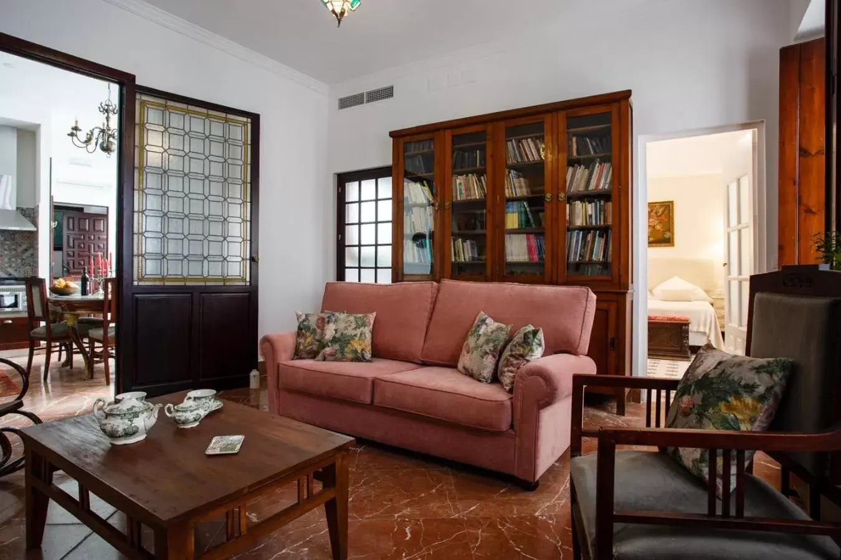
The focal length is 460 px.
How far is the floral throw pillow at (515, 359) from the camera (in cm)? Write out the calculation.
Edge pixels: (541, 328), (498, 379)
Actual size ≈ 33.6 cm
Size in pixels = √((541 - 498)² + (379 - 328)²) = 67 px
Depth = focal length · actual size / size in pixels = 460 · 33.6 / 67 = 230.7 cm
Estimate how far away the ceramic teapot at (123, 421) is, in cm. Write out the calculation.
Edge pixels: (93, 405), (162, 405)
Actual size ≈ 23.7 cm
Size in pixels = 162 - 93 = 69 px
Depth = focal length · actual size / size in pixels = 460 · 23.7 / 69 = 158.0 cm
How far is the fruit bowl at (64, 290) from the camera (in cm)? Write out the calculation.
Edge pixels: (50, 290), (78, 290)
Actual size ≈ 28.9 cm
Size in pixels = 78 - 50 = 28 px
Depth = focal length · actual size / size in pixels = 460 · 28.9 / 28 = 474.8 cm
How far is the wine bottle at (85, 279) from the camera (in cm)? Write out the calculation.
Edge pixels: (85, 266), (85, 295)
Actual size ≈ 31.1 cm
Size in pixels = 295 - 266 = 29 px
Depth = focal length · actual size / size in pixels = 460 · 31.1 / 29 = 493.3 cm
